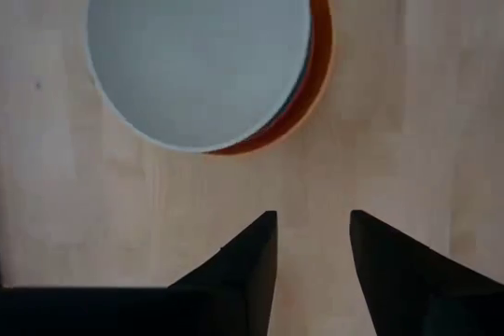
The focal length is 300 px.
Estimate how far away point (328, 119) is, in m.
0.291
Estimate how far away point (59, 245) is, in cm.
36.0
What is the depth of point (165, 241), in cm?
33.5
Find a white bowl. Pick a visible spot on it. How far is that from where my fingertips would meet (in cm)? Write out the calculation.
Where the fingertips would meet: pixel (312, 224), depth ≈ 11.0 cm
White bowl: pixel (198, 60), depth ≈ 21.6 cm
Forward = object depth - fingertip depth = 21.6 - 11.0 = 10.6 cm
Right of the fingertips ≈ -7.2 cm
Down from the fingertips ≈ -9.8 cm
Straight-line distance = √(forward² + right² + down²) = √(10.6² + (-7.2)² + (-9.8)²) = 16.1 cm
